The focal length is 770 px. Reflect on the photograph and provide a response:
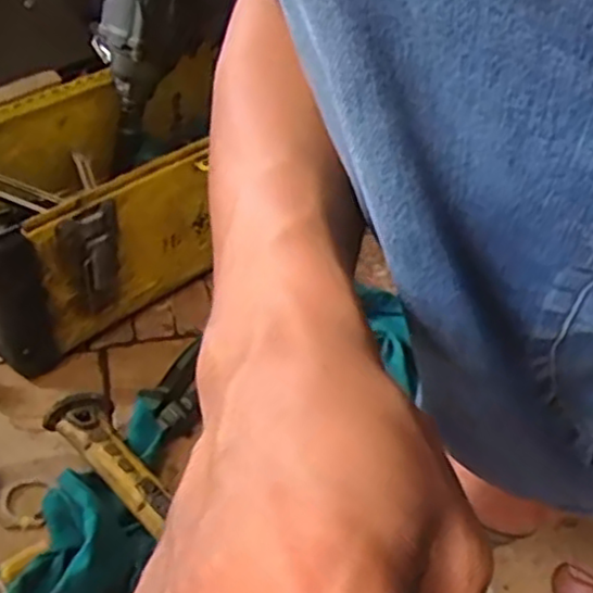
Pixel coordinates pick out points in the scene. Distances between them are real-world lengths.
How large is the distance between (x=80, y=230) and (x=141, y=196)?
53 millimetres

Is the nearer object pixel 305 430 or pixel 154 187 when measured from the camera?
pixel 305 430

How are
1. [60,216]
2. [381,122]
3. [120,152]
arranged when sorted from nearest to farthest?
1. [381,122]
2. [60,216]
3. [120,152]

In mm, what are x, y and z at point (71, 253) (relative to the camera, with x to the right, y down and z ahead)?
(-154, -29, 521)

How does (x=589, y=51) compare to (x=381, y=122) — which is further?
(x=381, y=122)

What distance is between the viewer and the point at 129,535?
44.4cm

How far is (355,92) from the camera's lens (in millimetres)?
211

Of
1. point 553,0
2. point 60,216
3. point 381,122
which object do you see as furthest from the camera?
point 60,216

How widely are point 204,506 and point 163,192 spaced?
404 mm

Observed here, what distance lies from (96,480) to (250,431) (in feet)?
0.998

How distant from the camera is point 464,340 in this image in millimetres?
274

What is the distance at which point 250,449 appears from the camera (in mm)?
193

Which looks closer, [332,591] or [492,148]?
[332,591]

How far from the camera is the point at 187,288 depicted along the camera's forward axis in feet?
2.072

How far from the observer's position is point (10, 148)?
2.027 feet

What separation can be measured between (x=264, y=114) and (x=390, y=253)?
0.095 metres

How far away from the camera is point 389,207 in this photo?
0.773ft

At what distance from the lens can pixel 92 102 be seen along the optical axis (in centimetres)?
67.7

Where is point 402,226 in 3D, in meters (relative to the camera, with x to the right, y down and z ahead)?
(0.032, -0.021, 0.241)

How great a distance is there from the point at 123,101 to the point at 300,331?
1.661 feet

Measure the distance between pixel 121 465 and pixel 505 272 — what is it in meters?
0.273

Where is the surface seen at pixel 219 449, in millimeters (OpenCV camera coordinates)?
(-20, 40, 201)

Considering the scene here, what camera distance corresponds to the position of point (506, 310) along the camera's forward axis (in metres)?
0.307
